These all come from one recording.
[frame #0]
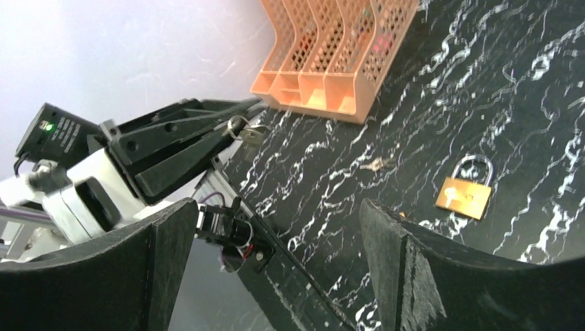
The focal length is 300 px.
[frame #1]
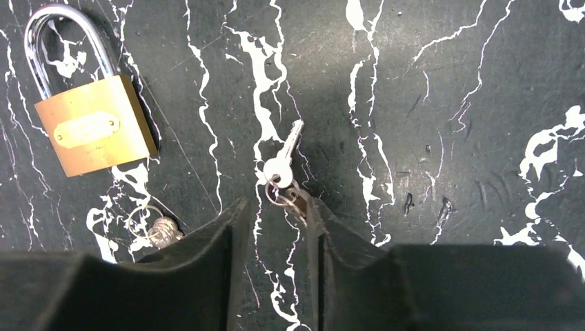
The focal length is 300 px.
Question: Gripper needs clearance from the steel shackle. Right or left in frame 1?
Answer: Right

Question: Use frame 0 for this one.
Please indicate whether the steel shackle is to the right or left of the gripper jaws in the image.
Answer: Right

